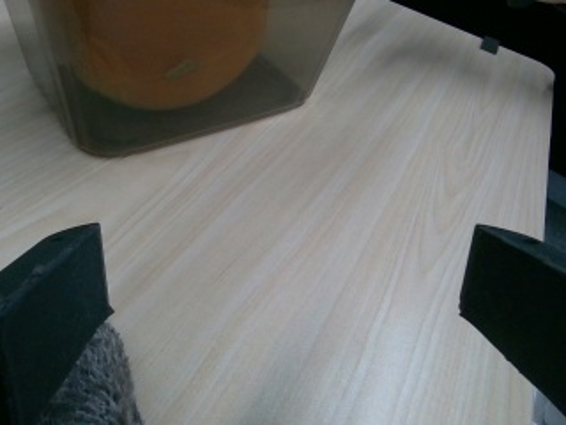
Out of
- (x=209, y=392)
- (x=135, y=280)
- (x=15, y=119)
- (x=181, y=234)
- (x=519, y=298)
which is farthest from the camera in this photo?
(x=15, y=119)

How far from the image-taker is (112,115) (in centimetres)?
21.3

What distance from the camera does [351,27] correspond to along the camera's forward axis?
1.494 ft

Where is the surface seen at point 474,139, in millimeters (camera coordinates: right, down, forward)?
(168, -65, 353)

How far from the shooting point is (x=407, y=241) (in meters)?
0.25

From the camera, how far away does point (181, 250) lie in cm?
20.4

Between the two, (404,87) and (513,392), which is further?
(404,87)

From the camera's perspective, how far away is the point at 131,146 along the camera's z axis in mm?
236

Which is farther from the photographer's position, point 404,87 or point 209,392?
point 404,87

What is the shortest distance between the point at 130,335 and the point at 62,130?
5.94 inches

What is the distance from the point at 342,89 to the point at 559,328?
1.032 feet

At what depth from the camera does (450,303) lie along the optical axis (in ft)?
0.74

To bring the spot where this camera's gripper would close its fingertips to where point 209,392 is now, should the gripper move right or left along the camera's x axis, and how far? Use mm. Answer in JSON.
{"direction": "left", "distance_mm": 31}

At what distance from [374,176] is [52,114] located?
228 mm

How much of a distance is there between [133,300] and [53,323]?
12.0 cm

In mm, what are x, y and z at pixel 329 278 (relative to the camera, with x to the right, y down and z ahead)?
(25, 37, 217)

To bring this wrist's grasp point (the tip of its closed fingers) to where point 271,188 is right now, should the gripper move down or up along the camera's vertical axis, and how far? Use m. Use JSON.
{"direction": "up", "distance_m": 0.023}

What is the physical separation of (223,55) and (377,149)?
5.62 inches

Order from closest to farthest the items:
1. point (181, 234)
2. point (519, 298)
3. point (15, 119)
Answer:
point (519, 298)
point (181, 234)
point (15, 119)

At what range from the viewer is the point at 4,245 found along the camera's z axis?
0.587 ft

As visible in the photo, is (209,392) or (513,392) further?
(513,392)

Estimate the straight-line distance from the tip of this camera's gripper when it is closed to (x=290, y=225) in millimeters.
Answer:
121

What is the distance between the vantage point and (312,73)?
29.7 cm

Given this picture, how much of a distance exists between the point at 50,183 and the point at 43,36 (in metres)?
0.08

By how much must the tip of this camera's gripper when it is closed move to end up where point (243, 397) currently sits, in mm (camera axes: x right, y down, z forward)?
(-17, 72, 50)

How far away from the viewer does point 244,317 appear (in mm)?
188

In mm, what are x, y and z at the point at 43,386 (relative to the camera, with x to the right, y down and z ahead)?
(-42, 30, 63)
